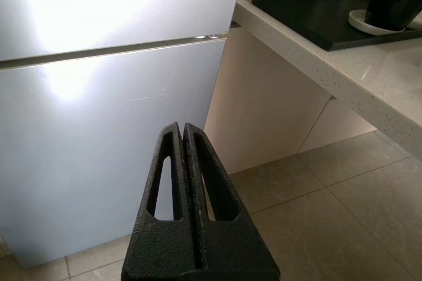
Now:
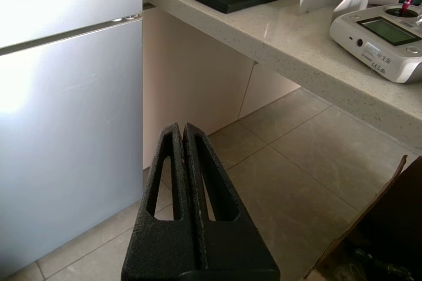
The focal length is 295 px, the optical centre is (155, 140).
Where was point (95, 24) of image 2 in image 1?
[176, 39]
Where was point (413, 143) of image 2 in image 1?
out of view
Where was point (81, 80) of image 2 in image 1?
[149, 93]
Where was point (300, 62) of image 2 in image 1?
[420, 129]
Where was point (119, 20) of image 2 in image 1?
[202, 37]
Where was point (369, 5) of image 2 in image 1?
out of view
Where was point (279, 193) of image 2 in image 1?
[330, 244]
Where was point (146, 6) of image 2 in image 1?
[231, 25]
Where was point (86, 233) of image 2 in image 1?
[118, 239]
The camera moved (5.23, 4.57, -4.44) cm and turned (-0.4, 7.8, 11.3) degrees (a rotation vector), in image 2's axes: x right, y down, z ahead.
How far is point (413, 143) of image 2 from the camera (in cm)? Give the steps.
In image 1: out of view, so can't triangulate
Depth ≈ 38.7 cm
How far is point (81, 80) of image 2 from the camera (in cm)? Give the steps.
In image 1: (149, 93)
Lens distortion: small
With the camera's turn undone = (149, 93) rotated by (0.4, -7.8, -11.3) degrees = (99, 96)
Disparity in x = 99 − 81 = 18 px
Pixels from centre = 99 − 155 = -56 px
Depth = (focal length × move right − pixels from centre × move ahead) ÷ disparity = (295 × 5.23 − (-56) × (-4.44)) ÷ 18 = (1542.85 − 248.64) ÷ 18 = 1294.21 ÷ 18 = 71.9 cm
